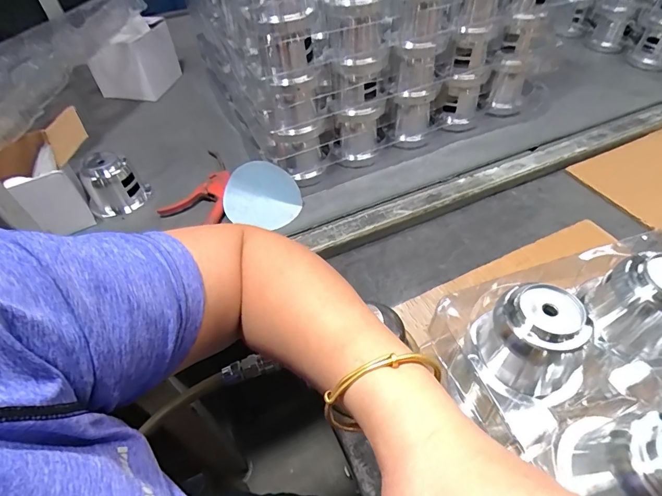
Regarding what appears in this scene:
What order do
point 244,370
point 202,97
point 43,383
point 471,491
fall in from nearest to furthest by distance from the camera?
point 471,491 → point 43,383 → point 244,370 → point 202,97

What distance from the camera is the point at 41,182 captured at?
0.55m

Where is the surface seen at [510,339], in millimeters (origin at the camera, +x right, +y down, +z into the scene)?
(141, 72, 308)

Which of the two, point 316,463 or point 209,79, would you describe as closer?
point 209,79

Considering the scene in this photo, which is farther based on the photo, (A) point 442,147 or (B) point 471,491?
(A) point 442,147

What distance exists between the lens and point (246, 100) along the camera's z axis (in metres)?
0.69

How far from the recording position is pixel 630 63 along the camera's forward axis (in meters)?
0.89

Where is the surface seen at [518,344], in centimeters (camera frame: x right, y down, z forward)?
(14.4, 7.4, 30.0)

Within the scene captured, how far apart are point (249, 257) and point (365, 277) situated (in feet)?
0.87

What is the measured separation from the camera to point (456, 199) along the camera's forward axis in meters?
0.59

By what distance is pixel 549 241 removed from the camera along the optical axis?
542 millimetres

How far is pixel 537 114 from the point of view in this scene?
74.0 cm

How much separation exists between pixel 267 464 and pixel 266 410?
0.455 feet

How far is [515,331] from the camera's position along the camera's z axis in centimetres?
30.8

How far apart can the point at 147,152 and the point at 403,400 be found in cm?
86.9

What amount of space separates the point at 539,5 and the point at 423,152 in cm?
28.9

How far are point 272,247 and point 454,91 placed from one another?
0.53m

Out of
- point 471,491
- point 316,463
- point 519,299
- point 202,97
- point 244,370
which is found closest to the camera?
point 471,491

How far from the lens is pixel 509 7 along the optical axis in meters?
0.61

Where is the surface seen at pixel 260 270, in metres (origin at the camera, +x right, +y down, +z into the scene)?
(-0.047, 0.015, 0.260)

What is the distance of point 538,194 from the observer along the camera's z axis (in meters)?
0.62

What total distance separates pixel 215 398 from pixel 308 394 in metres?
0.26

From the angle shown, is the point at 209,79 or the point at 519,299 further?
the point at 209,79
